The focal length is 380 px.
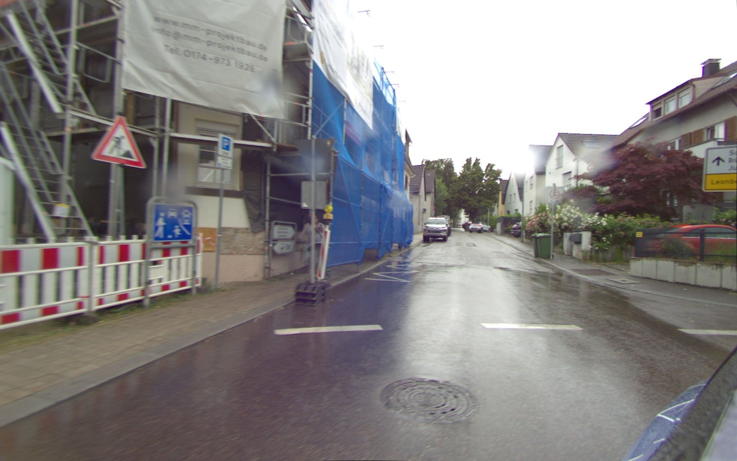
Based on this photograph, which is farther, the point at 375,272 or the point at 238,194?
the point at 375,272

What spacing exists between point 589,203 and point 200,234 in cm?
1819

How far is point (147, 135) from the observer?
7.38 metres

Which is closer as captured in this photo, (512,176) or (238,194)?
(238,194)

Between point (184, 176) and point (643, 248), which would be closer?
point (184, 176)

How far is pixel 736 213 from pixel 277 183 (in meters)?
17.6

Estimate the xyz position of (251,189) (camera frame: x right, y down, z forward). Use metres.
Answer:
(-2.63, -0.82, 8.91)

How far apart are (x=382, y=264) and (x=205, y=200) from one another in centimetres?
627

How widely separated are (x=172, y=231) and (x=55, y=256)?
184 centimetres

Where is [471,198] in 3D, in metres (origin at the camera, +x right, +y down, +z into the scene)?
(17.65, -4.38, 62.47)

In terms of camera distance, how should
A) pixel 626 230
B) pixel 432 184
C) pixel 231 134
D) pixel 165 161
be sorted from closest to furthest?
1. pixel 165 161
2. pixel 231 134
3. pixel 626 230
4. pixel 432 184

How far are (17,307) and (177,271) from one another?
2717mm

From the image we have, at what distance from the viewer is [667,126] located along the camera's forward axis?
911 inches

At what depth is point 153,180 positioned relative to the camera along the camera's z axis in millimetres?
8214

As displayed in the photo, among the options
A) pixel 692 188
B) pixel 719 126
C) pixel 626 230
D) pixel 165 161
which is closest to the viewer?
pixel 165 161

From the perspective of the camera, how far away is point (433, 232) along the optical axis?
28627 millimetres

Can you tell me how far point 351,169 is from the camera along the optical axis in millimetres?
9779

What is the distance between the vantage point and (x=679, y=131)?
2213 centimetres

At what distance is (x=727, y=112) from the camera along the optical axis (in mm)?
18876

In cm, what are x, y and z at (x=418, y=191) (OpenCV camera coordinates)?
(614, -370, 4247)

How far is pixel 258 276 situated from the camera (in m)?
8.89

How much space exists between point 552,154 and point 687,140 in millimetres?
18836

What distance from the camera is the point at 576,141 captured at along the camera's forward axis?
36.0 m
